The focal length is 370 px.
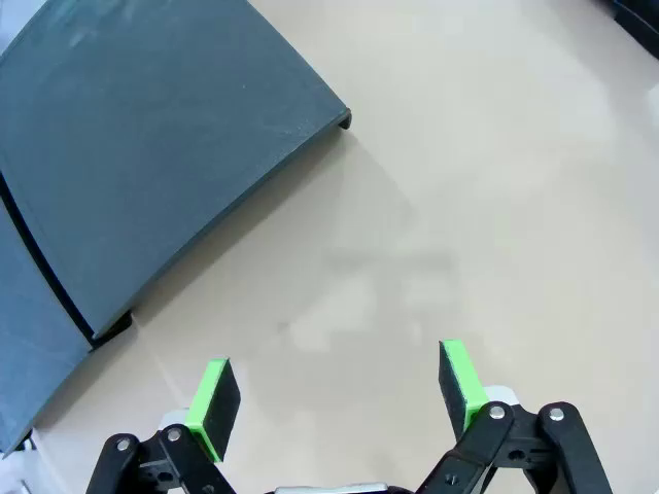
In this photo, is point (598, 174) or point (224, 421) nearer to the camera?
point (224, 421)

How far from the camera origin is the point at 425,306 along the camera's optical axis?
23.6 centimetres

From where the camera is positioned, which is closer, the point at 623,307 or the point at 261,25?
the point at 261,25

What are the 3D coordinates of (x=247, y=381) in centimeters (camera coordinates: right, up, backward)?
(-6.0, -9.1, -25.0)

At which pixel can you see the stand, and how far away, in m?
(154, 154), 0.197 m

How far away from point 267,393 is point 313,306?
71mm

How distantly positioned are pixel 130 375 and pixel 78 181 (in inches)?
6.37

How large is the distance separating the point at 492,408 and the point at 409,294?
14.8cm

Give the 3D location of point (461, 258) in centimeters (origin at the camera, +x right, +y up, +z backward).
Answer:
(8.4, -0.4, -23.5)

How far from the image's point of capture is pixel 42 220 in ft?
0.660

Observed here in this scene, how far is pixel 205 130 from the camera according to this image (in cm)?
19.6

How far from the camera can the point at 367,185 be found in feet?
0.821

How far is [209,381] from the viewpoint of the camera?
0.122 meters

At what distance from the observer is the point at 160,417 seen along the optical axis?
259 millimetres

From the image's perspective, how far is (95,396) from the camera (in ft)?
0.890

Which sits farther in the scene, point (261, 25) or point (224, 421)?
point (261, 25)

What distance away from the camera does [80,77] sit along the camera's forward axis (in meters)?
0.192

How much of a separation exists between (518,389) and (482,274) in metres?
0.084

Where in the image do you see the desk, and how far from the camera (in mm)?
[494, 185], 236 mm
